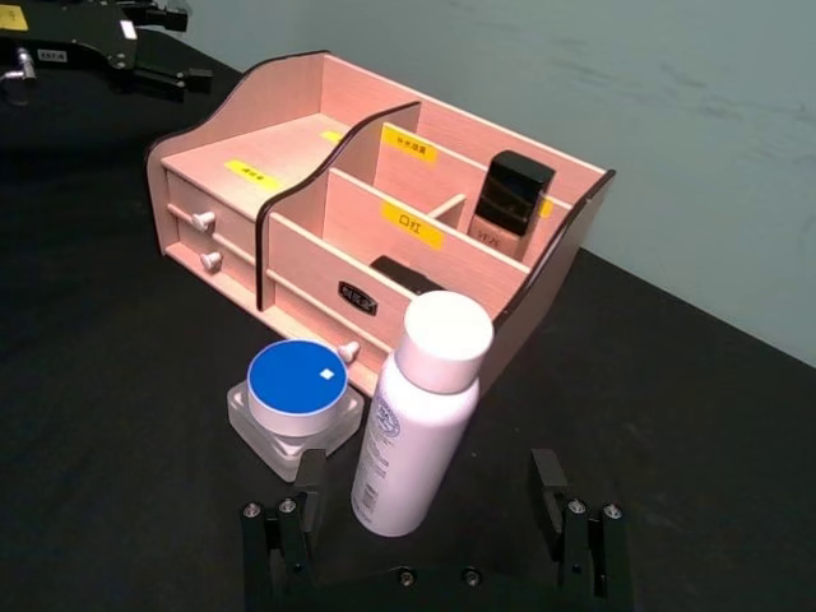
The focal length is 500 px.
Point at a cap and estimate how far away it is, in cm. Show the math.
Location: (446, 341)
Endpoints: (427, 390), (459, 295)
Size in pixels = sqrt((459 - 427)^2 + (390 - 295)^2) = 100 px
True size: about 4.0 cm
Distance from the camera = focal length * true size / size in pixels = 500 * 4.0 / 100 = 20.0 cm
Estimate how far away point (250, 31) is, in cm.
71.0
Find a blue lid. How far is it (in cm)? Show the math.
Location: (298, 376)
Endpoints: (249, 370), (345, 383)
Size in pixels = sqrt((345 - 249)^2 + (383 - 370)^2) = 97 px
True size: about 5.2 cm
Distance from the camera = focal length * true size / size in pixels = 500 * 5.2 / 97 = 26.8 cm
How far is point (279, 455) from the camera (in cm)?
26.4
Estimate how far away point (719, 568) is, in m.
0.290
